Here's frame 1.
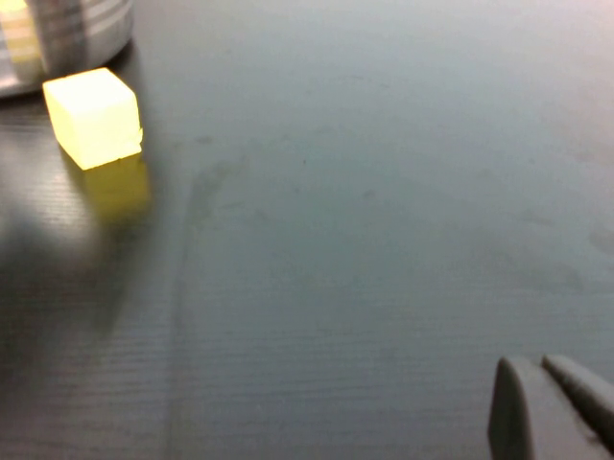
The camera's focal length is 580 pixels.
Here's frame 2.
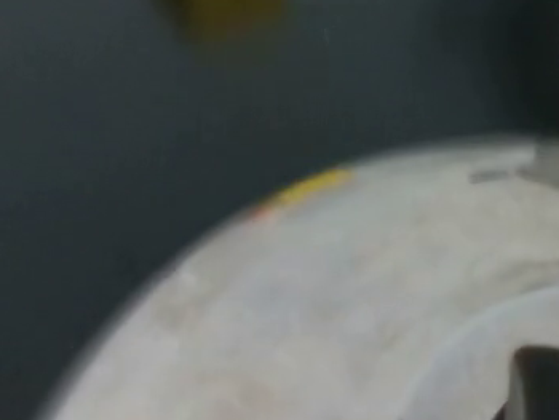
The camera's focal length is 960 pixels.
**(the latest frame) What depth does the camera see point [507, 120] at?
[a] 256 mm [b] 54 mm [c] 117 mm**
[a]

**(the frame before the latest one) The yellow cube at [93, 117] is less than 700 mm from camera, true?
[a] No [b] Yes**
[b]

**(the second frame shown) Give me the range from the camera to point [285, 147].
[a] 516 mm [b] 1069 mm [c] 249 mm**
[c]

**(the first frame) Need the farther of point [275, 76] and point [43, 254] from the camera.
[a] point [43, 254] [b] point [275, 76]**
[b]

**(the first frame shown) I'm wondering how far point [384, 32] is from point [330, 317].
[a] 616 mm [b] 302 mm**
[b]

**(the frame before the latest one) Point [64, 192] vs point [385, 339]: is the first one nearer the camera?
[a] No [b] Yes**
[a]

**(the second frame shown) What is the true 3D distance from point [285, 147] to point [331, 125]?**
15 mm.

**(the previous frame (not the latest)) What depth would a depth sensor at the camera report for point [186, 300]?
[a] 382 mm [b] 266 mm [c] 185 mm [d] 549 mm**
[b]

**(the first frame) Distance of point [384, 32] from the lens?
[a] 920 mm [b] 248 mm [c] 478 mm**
[c]

